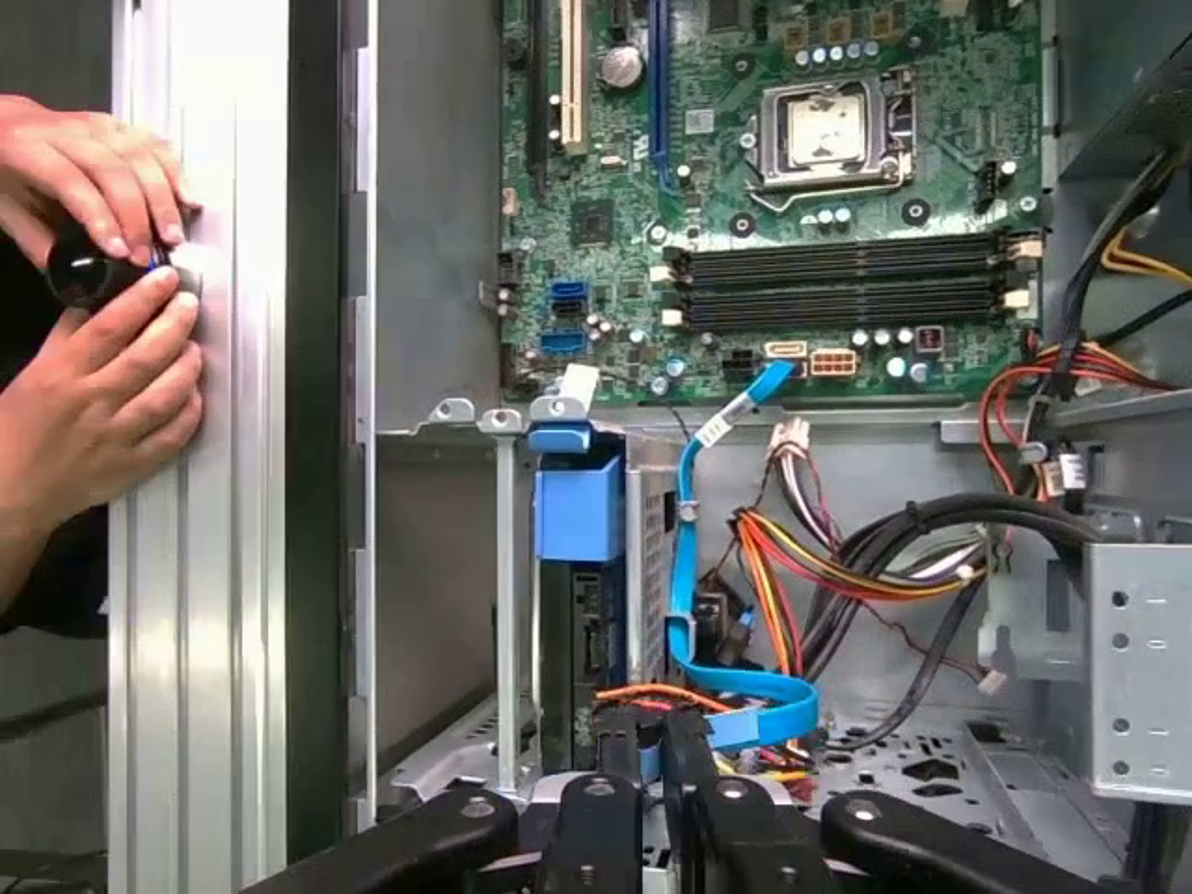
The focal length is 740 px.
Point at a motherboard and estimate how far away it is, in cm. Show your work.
Location: (751, 181)
Opposite edges: (501, 203), (1042, 203)
Apparent size = 1042 − 501 = 541 px
Real size ≈ 24.8 cm
Distance = focal length × real size ÷ apparent size = 740 × 24.8 ÷ 541 = 33.9 cm
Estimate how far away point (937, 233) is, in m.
0.326
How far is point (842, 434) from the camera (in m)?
0.346
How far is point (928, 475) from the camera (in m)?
0.336
